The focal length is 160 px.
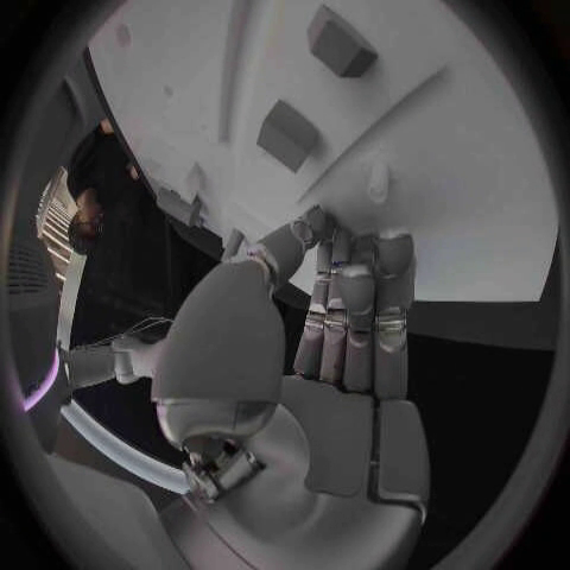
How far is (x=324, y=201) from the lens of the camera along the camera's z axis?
0.112 metres

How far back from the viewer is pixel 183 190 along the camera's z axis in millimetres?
149

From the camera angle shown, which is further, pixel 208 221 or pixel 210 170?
pixel 208 221

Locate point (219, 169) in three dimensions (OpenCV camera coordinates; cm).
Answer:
(-6.2, -8.2, 12.5)

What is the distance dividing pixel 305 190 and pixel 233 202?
0.092 meters

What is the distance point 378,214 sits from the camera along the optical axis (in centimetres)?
9.7

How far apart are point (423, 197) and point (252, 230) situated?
168 mm

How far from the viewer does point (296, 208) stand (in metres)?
0.129

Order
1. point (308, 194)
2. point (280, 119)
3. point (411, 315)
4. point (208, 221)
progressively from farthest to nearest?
point (208, 221) → point (411, 315) → point (308, 194) → point (280, 119)

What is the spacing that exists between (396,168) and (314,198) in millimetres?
61

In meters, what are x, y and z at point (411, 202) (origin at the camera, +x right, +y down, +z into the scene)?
(0.070, -0.038, 0.075)

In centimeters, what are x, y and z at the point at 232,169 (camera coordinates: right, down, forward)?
(-4.8, -7.7, 12.0)

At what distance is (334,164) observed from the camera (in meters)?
0.084

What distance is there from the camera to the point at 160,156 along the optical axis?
11.8 centimetres

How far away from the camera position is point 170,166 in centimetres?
12.7

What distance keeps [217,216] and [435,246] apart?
0.813 feet

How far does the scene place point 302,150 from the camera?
0.062 m

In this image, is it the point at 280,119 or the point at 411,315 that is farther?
the point at 411,315

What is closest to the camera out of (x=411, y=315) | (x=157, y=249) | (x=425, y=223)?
(x=425, y=223)

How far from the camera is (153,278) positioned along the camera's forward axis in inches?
43.14

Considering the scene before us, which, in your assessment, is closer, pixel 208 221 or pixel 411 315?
pixel 411 315

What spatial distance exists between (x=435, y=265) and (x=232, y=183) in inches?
7.19
